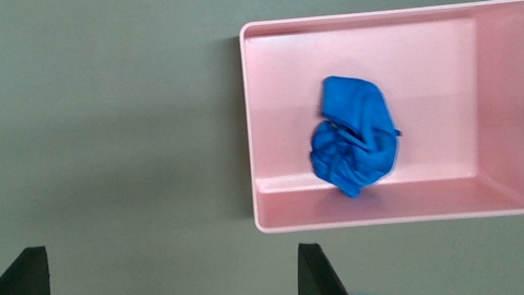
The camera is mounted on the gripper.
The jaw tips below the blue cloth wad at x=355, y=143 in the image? Yes.
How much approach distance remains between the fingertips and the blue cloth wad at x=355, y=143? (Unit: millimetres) About 346mm along the axis.
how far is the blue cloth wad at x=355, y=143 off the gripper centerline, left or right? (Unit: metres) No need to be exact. For the blue cloth wad at x=355, y=143: 0.20m to the right.
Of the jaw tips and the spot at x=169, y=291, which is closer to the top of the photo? The jaw tips are closer to the top edge than the spot at x=169, y=291.
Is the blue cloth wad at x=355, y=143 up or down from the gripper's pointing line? For pointing at the blue cloth wad at x=355, y=143, the required vertical shift in the end effector's frame is down.
